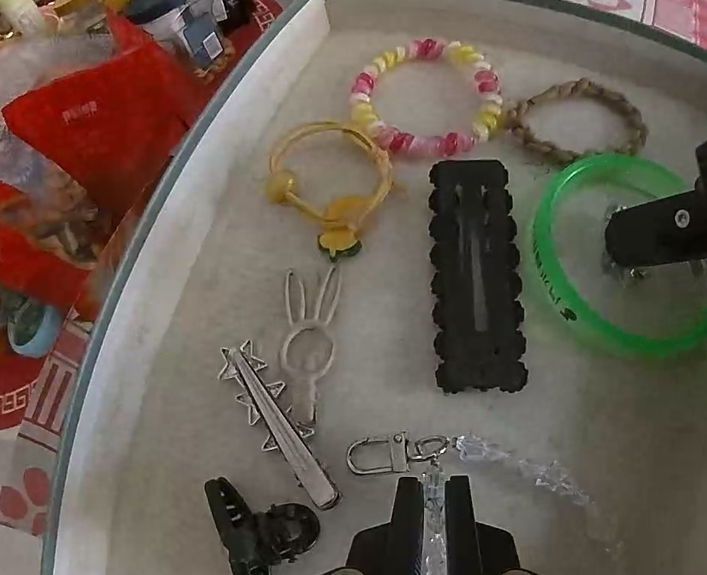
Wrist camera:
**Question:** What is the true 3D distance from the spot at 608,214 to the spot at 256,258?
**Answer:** 13.1 centimetres

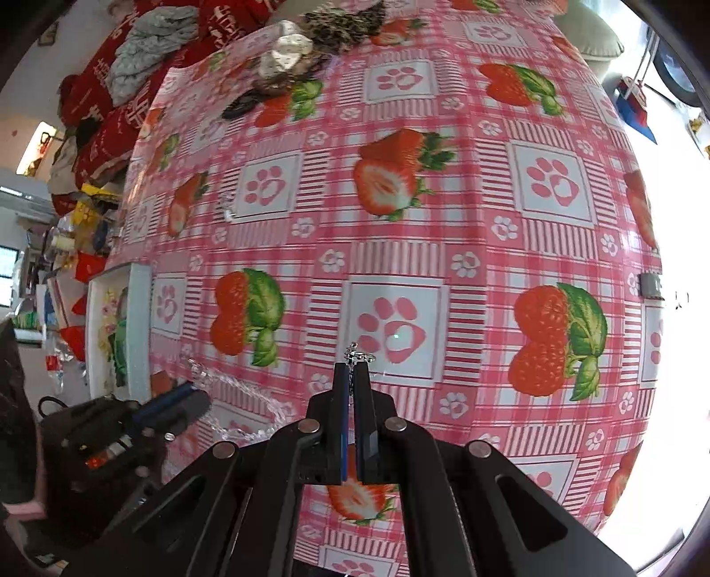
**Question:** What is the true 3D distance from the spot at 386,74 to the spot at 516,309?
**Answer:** 26.0 centimetres

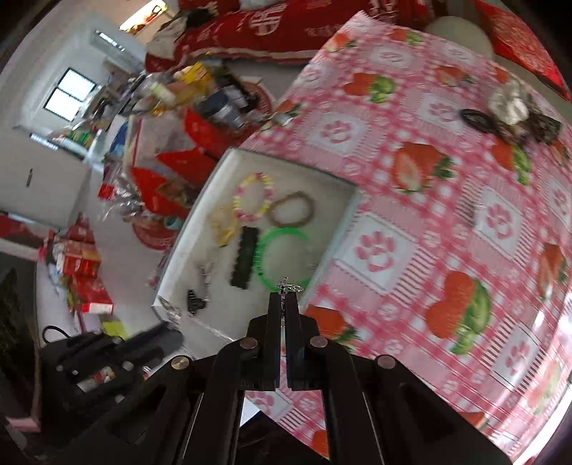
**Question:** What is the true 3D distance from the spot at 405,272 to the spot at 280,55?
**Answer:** 144.4 centimetres

